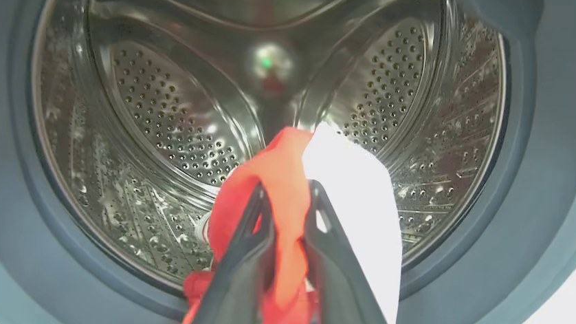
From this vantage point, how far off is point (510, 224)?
18.3 centimetres
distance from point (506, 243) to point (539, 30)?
11.4 centimetres
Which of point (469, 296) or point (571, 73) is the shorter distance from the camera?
Point (571, 73)
